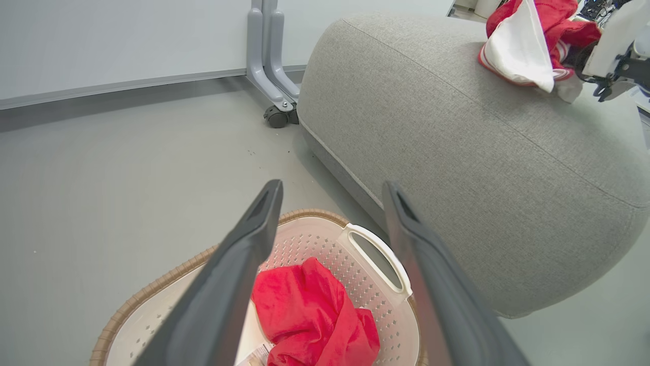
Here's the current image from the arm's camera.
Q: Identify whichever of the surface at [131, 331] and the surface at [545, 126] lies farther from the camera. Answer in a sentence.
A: The surface at [545, 126], it's more distant.
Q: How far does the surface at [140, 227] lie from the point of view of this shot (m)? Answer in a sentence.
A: It's roughly 0.418 m from the lens.
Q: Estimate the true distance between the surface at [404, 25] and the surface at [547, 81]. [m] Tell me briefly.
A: 0.233 m or so.
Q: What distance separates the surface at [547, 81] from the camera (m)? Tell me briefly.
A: Roughly 0.246 m.
